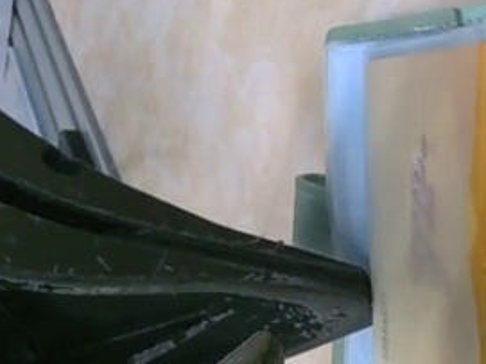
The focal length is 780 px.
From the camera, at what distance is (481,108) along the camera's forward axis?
146 millimetres

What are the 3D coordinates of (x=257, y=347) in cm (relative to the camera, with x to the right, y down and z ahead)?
(0.3, 2.8, 13.5)

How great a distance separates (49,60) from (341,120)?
0.39 meters

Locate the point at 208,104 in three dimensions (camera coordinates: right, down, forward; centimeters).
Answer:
(-1.2, -3.0, 31.4)

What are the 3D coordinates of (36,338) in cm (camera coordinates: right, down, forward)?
(-4.6, 3.6, 19.0)

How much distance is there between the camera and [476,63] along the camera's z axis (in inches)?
5.81

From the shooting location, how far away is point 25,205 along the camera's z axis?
0.18 meters

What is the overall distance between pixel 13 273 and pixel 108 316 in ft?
0.10

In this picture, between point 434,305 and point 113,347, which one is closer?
point 434,305

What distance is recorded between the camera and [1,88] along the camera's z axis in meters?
0.70

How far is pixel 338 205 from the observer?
20.5 centimetres

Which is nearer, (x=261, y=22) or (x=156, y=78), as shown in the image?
(x=261, y=22)

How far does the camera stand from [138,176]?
1.296 feet

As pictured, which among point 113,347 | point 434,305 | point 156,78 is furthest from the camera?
point 156,78

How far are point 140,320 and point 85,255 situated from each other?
0.03 metres

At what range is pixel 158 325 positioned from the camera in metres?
0.19

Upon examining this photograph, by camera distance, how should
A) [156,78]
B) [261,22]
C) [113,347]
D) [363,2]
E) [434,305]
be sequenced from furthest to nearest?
[156,78] > [261,22] > [363,2] > [113,347] > [434,305]

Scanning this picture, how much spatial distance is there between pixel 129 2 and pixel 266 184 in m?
0.17

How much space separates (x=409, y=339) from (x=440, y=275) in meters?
0.02

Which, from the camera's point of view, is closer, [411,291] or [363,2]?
[411,291]

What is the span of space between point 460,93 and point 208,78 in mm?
172

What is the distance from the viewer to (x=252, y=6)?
280 millimetres

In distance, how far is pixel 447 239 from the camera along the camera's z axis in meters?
0.16
